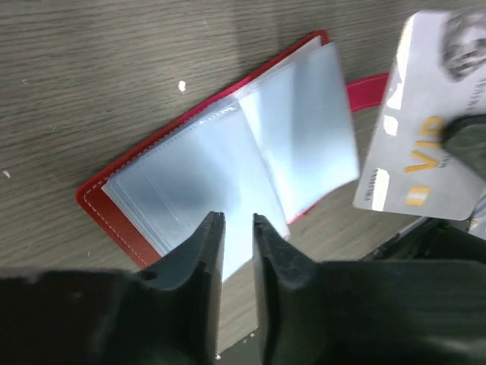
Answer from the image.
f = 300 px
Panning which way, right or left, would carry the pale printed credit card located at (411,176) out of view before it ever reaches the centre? left
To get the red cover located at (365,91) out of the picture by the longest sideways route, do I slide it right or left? left
